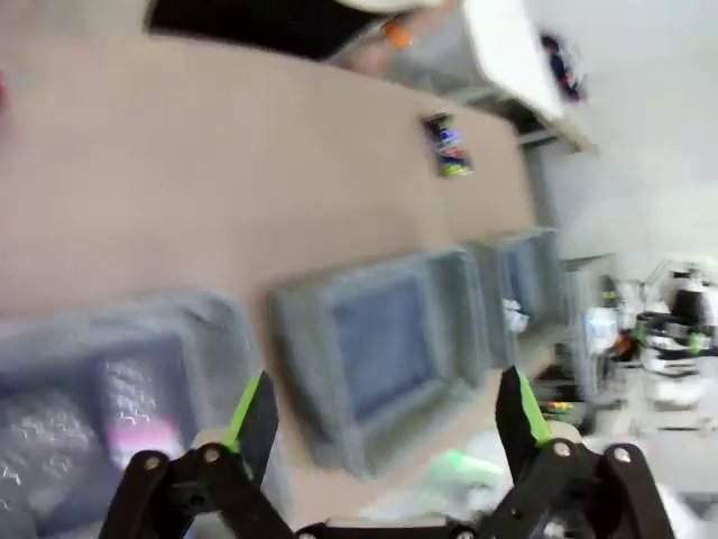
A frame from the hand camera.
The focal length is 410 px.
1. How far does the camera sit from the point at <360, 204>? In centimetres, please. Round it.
54 centimetres, roughly.
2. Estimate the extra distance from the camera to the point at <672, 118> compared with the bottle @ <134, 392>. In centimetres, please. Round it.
About 207 centimetres further away.
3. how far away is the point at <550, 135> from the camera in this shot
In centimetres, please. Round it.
About 278 centimetres from the camera.
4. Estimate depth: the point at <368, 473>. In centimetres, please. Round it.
Maybe 40 centimetres.
